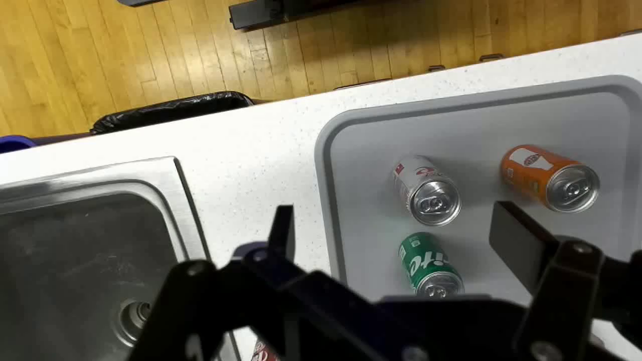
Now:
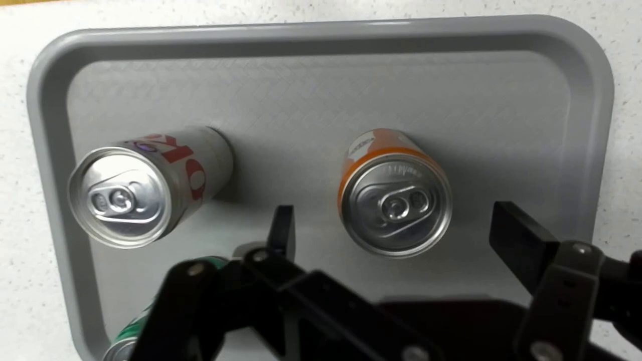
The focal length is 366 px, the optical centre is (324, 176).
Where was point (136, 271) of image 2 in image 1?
[369, 247]
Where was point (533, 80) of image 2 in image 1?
[608, 107]
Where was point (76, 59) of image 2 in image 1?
[341, 126]
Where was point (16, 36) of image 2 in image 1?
[299, 115]
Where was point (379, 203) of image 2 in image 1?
[565, 188]
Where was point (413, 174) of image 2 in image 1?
[580, 173]
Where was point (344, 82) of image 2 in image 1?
[500, 121]
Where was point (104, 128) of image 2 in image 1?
[352, 163]
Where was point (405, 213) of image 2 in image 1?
[577, 192]
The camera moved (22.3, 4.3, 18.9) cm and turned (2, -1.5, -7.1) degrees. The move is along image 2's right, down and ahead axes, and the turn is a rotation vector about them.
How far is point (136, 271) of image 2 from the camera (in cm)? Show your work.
In image 1: (369, 247)
Lens distortion: small
With the camera's turn undone = (369, 247) rotated by (-2, 1.5, 7.1) degrees = (369, 266)
Disparity in x = 369 - 136 = 233 px
Pixels from centre = 369 - 324 = 45 px
Depth = (focal length * move right - pixels from centre * move ahead) / disparity = (366 * 22.3 - 45 * 18.9) / 233 = (8161.8 - 850.5) / 233 = 7311.3 / 233 = 31.4 cm
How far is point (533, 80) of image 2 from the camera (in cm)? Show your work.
In image 1: (608, 107)
Lens distortion: small
With the camera's turn undone = (608, 107) rotated by (-2, 1.5, 7.1) degrees = (628, 156)
Disparity in x = 628 - 533 = 95 px
Pixels from centre = 628 - 324 = 304 px
Depth = (focal length * move right - pixels from centre * move ahead) / disparity = (366 * 22.3 - 304 * 18.9) / 95 = (8161.8 - 5745.6) / 95 = 2416.2 / 95 = 25.4 cm
